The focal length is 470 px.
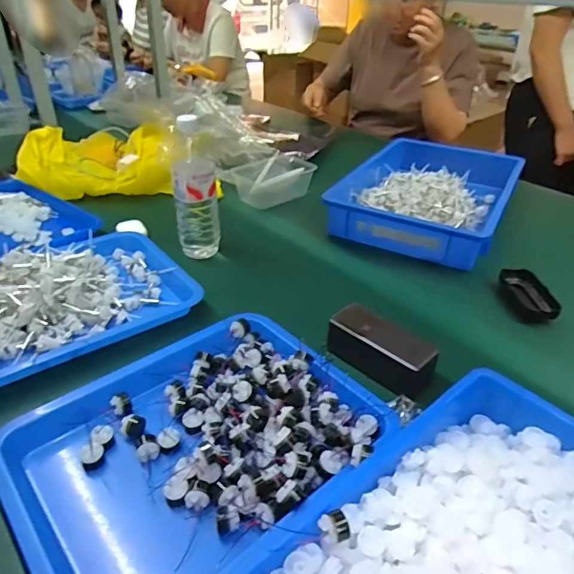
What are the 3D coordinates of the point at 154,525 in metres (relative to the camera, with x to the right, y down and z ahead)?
(-0.116, 0.209, 0.414)

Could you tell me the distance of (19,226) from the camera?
0.862m

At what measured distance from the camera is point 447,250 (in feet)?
2.560

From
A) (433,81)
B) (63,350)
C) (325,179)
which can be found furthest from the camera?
(433,81)

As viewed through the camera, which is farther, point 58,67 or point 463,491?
point 58,67

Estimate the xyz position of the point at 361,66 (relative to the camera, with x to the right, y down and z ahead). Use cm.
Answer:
(24.8, -73.4, 157.6)

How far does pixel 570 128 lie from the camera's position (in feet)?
4.711

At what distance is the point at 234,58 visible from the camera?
220.0 centimetres

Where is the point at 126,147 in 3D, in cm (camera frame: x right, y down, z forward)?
(-40.5, -35.0, 119.2)

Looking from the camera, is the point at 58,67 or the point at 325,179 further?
the point at 58,67

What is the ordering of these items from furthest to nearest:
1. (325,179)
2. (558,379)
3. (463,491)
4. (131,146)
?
(131,146)
(325,179)
(558,379)
(463,491)

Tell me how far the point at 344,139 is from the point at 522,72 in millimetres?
715

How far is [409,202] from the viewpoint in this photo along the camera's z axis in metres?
0.909

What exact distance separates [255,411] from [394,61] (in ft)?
4.604

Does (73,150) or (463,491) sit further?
(73,150)

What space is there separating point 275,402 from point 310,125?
1276 mm

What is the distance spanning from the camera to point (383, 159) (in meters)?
1.054

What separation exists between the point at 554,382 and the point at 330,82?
4.079 feet

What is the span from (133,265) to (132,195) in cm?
35.0

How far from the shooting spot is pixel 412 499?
14.86 inches

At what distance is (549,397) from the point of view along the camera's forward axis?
0.842m

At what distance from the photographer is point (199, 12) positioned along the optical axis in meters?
2.163

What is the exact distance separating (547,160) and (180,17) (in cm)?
170.3
